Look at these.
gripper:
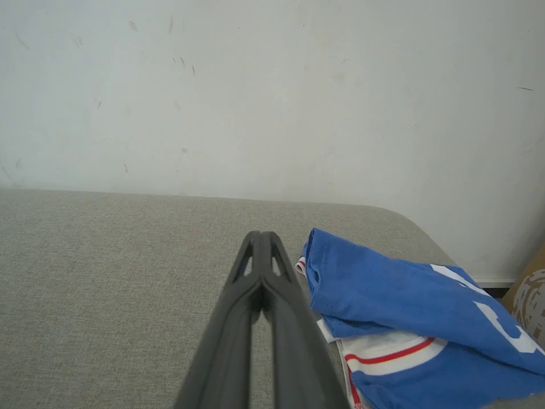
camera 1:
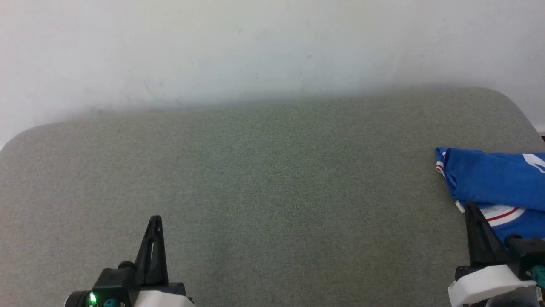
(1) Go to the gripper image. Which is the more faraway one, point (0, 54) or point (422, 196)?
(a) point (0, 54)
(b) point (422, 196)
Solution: b
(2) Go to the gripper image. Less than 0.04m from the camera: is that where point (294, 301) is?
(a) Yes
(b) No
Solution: b
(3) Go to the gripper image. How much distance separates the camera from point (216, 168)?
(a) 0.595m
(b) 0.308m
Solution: a
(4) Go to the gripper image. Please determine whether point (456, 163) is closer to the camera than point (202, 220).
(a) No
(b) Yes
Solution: a
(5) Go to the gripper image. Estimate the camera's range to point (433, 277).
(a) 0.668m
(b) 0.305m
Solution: b
